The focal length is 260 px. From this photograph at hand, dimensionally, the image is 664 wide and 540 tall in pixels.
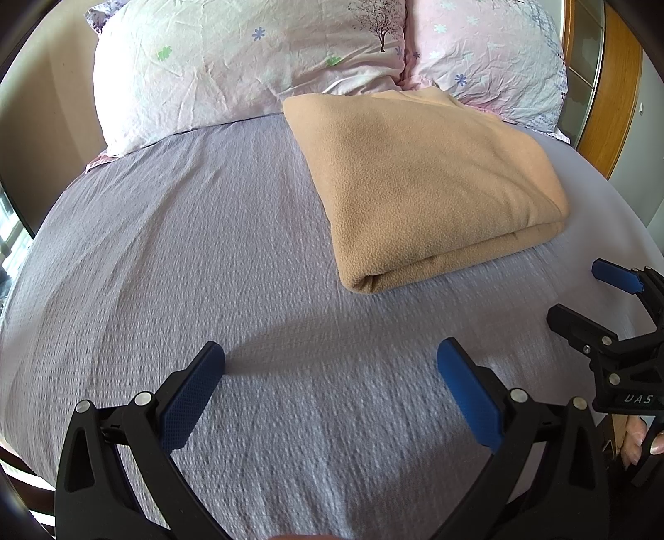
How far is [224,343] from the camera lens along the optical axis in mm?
116

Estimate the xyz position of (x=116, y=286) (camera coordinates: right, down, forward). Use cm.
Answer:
(-15.1, 1.1, 13.3)

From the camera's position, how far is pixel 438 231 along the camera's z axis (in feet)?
0.383

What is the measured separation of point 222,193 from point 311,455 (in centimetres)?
19.5

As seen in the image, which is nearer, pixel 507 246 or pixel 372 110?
pixel 507 246

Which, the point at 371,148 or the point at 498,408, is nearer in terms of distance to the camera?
the point at 498,408

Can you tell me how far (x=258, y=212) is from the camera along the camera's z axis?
0.175 m

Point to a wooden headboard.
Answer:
(609, 82)

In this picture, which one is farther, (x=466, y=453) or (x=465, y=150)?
(x=465, y=150)

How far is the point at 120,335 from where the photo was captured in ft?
0.369

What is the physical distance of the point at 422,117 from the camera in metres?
0.158

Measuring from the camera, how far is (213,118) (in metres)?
0.285

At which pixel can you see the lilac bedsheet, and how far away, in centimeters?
[207,258], 15.0 centimeters

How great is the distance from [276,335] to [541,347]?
0.491ft

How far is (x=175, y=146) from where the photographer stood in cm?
27.2

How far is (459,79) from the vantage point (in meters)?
0.312

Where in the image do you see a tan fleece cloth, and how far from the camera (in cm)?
(423, 179), 12.7 cm

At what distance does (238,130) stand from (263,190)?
0.165 m

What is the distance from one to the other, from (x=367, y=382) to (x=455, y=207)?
0.096 meters

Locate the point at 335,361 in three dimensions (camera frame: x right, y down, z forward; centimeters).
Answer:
(0.2, 4.0, 10.9)
